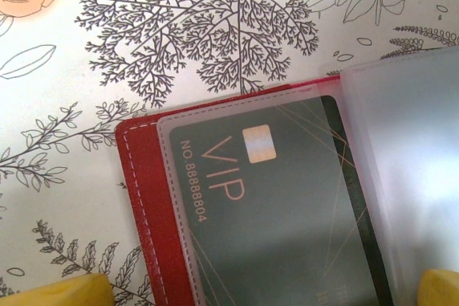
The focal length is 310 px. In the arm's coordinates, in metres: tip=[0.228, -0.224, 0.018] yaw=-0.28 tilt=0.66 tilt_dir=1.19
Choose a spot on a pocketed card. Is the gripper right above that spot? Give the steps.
Pocketed card: pixel (290, 285)
Going straight down, the gripper lands at: (265, 286)
Gap right in the picture ≈ 0.007 m
Gap up in the picture ≈ 0.000 m
Picture right, in the arm's axes = (cos(yaw), sin(yaw)) = (cos(-0.28), sin(-0.28)) = (0.961, -0.276)
Picture up, in the arm's axes = (-sin(yaw), cos(yaw)) = (0.276, 0.961)
Move = gap right × picture right + gap up × picture up = 0.007 × (0.961, -0.276) + 0.000 × (0.276, 0.961) = (0.007, -0.002) m
New position = tip + move = (0.228, -0.224) + (0.007, -0.002) = (0.235, -0.226) m
Distance to move = √(0.007² + (-0.002)²) = 0.007 m
Lined up (within 0.02 m)? 0.007 < 0.02, so yes
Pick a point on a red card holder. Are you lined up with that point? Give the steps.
Red card holder: pixel (138, 139)
Going straight down, the gripper lands at: (265, 286)
Gap right in the picture ≈ -0.039 m
Gap up in the picture ≈ 0.044 m
Picture right, in the arm's axes = (cos(yaw), sin(yaw)) = (cos(-0.28), sin(-0.28)) = (0.961, -0.276)
Picture up, in the arm's axes = (-sin(yaw), cos(yaw)) = (0.276, 0.961)
Move = gap right × picture right + gap up × picture up = -0.039 × (0.961, -0.276) + 0.044 × (0.276, 0.961) = (-0.025, 0.053) m
New position = tip + move = (0.228, -0.224) + (-0.025, 0.053) = (0.203, -0.171) m
Distance to move = √((-0.025)² + 0.053²) = 0.059 m
Lined up (within 0.02 m)? 0.059 ≥ 0.02, so no
